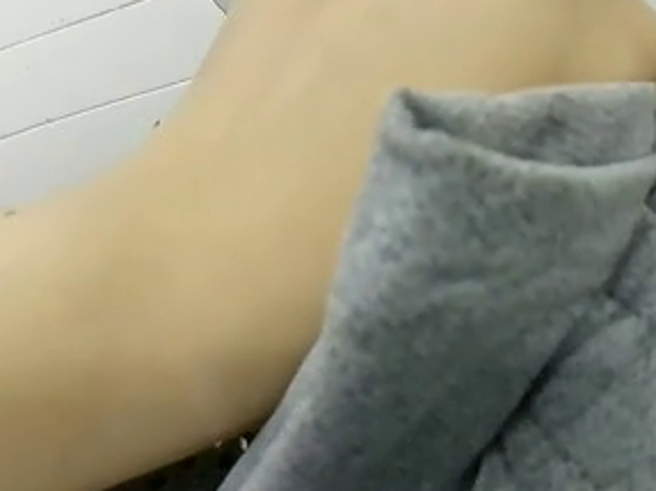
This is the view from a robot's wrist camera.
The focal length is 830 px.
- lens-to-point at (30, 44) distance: 1.69 meters
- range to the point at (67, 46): 1.69 meters
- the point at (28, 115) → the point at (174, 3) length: 0.42 meters
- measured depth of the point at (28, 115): 1.75 meters
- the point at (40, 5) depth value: 1.65 meters
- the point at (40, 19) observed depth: 1.66 meters
